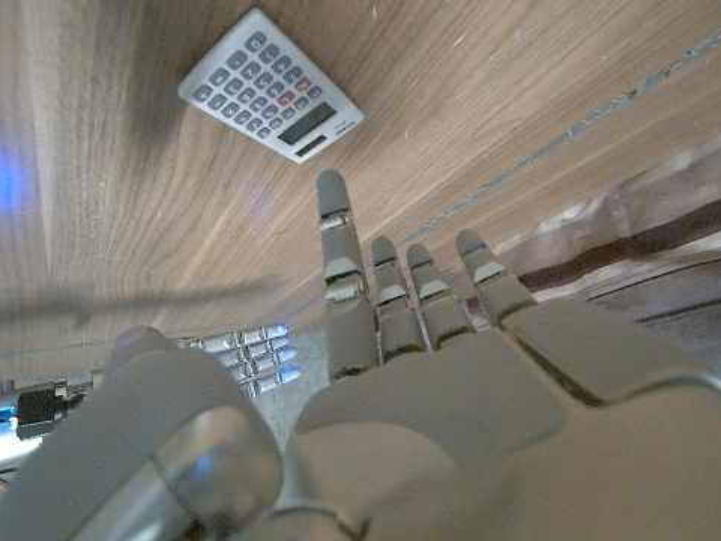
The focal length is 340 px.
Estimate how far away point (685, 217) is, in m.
0.435
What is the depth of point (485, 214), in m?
0.449
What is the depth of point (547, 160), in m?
0.348
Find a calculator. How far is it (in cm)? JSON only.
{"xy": [256, 83], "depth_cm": 16.1}
